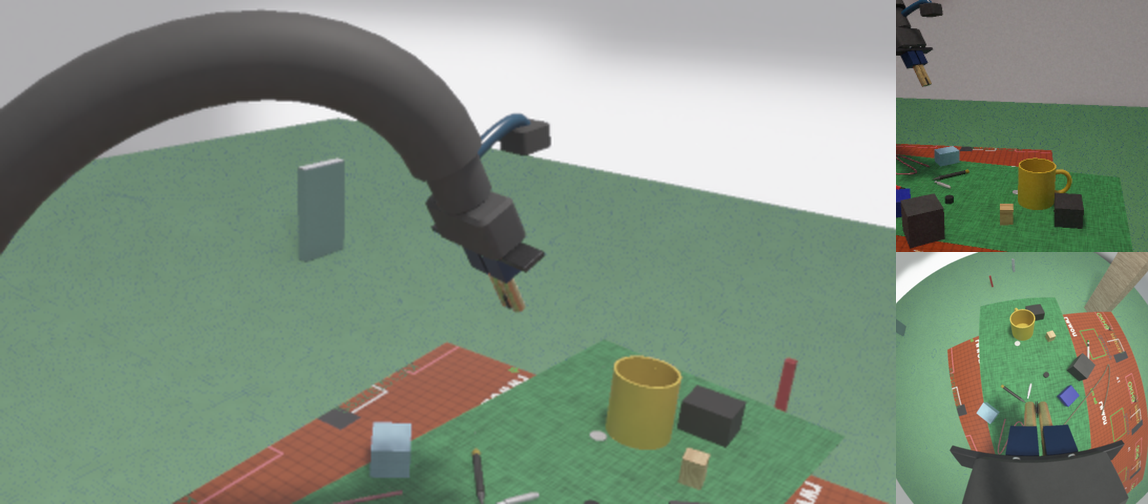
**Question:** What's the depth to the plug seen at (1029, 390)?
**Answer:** Around 37.1 cm.

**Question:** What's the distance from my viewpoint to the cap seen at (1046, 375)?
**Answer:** Around 37.5 cm.

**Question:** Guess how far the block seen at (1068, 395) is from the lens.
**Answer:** Around 33.9 cm.

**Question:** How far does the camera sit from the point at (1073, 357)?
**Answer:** Around 39.6 cm.

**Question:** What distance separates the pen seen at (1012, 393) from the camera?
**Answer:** Around 37.0 cm.

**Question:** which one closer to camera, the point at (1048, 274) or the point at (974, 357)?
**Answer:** The point at (974, 357).

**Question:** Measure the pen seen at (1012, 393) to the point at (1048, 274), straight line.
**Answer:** Around 230.8 cm.

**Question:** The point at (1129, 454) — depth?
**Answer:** Around 30.8 cm.

